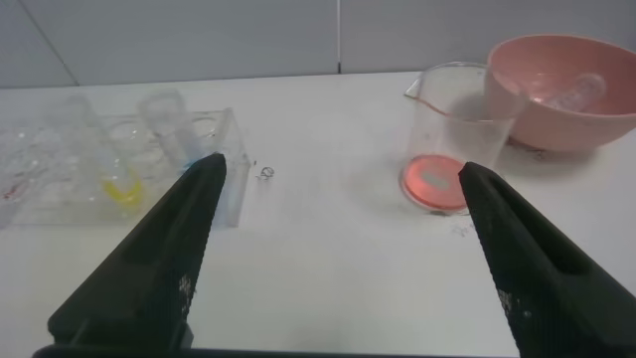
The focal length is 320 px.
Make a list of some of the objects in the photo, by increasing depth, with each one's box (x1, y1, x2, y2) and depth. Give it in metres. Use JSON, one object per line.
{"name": "clear beaker", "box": [138, 90, 204, 172], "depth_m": 0.225}
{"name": "clear beaker", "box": [46, 95, 144, 217], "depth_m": 0.262}
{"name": "pink bowl", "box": [488, 35, 636, 151], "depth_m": 0.364}

